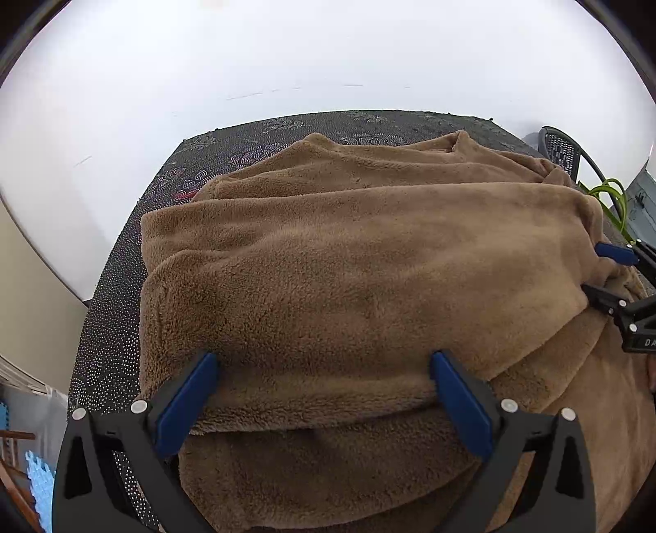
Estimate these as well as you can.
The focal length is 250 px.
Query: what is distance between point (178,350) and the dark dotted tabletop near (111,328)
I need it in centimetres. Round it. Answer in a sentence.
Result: The distance separating point (178,350) and the dark dotted tabletop near (111,328) is roughly 11 centimetres.
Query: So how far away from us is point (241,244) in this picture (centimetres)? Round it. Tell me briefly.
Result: Measured from the camera, point (241,244) is 14 centimetres away.
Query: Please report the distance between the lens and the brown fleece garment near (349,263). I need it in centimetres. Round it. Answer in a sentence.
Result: Relative to the camera, the brown fleece garment near (349,263) sits at a depth of 12 centimetres.
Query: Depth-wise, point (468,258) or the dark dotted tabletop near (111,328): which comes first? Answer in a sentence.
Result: For point (468,258) versus the dark dotted tabletop near (111,328), closer to the camera is point (468,258).
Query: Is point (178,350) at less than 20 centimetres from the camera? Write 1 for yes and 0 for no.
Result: 1
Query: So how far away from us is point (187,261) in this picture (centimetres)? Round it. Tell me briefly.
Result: The camera is separated from point (187,261) by 12 centimetres.
